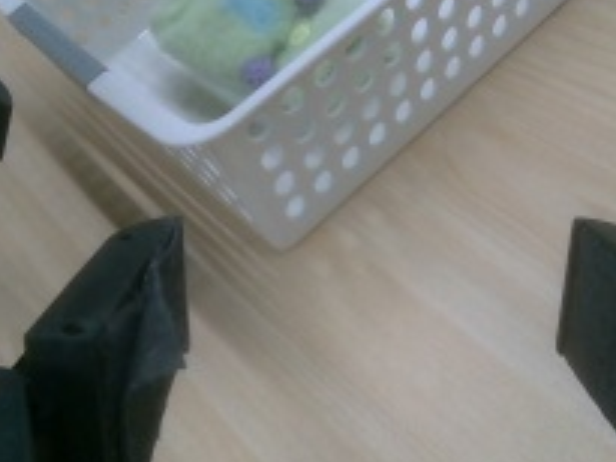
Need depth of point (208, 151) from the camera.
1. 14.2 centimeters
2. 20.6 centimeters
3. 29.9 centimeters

2

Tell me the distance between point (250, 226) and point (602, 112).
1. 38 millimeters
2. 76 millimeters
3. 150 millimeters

3

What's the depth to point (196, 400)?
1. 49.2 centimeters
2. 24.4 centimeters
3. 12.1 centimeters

2

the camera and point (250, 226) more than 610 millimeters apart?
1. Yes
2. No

2

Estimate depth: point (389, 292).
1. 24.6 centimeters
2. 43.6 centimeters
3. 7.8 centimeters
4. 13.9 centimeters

1

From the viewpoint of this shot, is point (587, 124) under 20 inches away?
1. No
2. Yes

2

